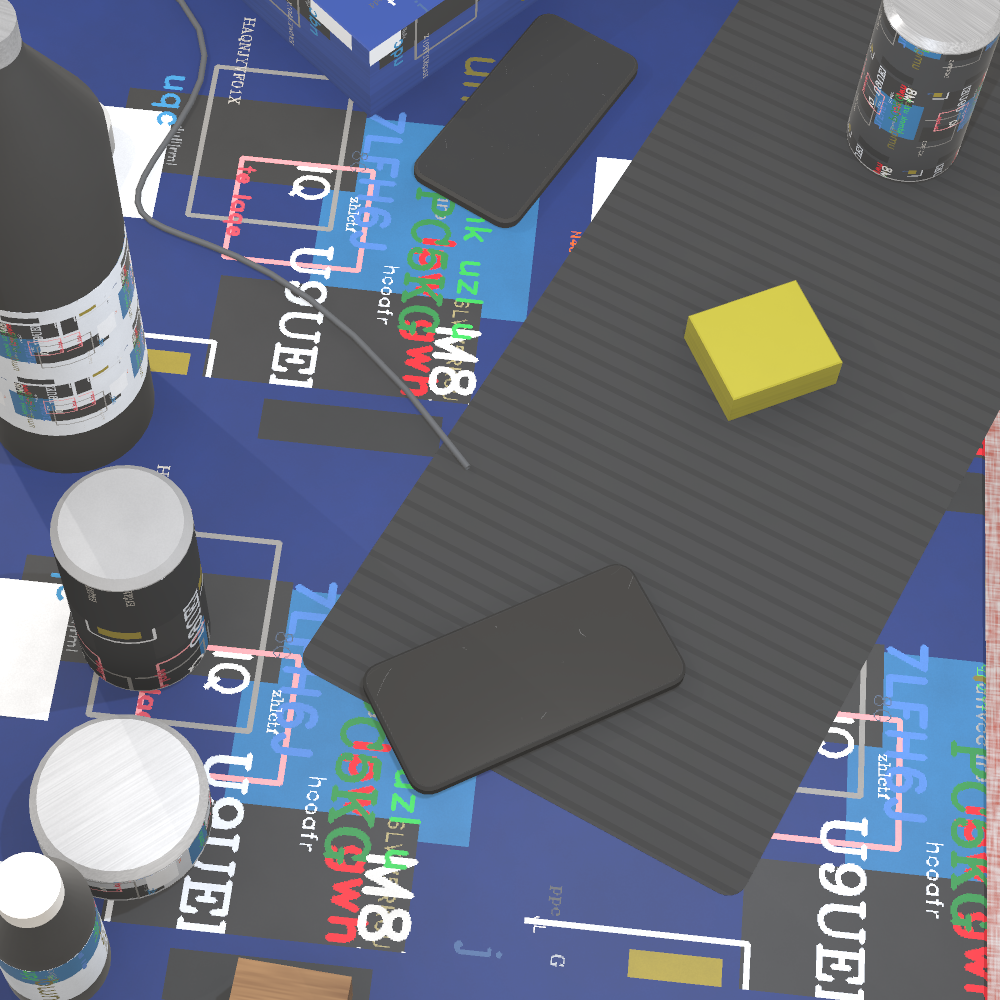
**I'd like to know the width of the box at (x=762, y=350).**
Around 0.07 m.

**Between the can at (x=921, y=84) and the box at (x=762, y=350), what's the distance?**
Around 0.17 m.

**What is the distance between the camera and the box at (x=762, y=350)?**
Around 1.23 m.

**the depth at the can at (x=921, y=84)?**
Around 1.24 m.

